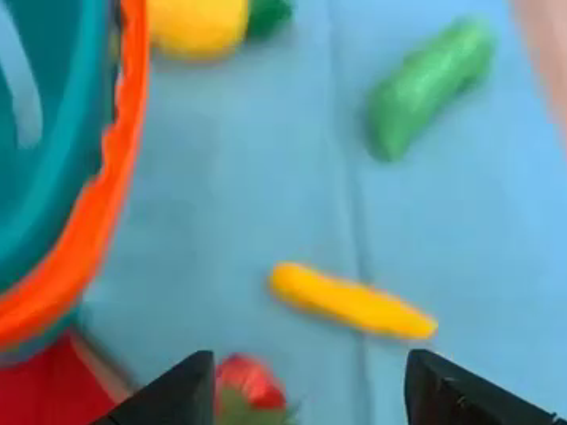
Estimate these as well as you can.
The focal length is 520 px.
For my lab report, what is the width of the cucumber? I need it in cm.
3.2

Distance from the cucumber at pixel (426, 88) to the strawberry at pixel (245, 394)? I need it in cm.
16.6

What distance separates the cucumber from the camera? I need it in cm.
23.6

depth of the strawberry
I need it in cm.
16.8

